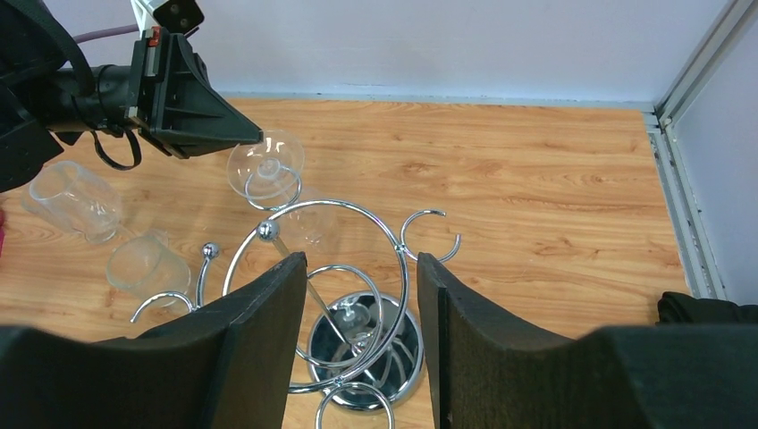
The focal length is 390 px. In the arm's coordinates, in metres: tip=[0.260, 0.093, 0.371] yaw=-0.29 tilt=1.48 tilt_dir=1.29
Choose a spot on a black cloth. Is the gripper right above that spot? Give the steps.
Black cloth: at (683, 308)
Where the gripper would land: (405, 405)
Offset right in the image ≈ 0.311 m
Offset up in the image ≈ 0.083 m
Image right, in the arm's axes = (cos(yaw), sin(yaw)) = (cos(-0.29), sin(-0.29)) = (0.958, -0.286)
Image up, in the arm's axes = (-sin(yaw), cos(yaw)) = (0.286, 0.958)
Move = offset right × image right + offset up × image up = 0.311 × (0.958, -0.286) + 0.083 × (0.286, 0.958) = (0.322, -0.009) m
Goal = tip + move = (0.260, 0.093) + (0.322, -0.009) = (0.582, 0.084) m
Length of the move = √(0.322² + (-0.009)²) = 0.322 m
Lined up (within 0.02 m)? 0.322 ≥ 0.02, so no
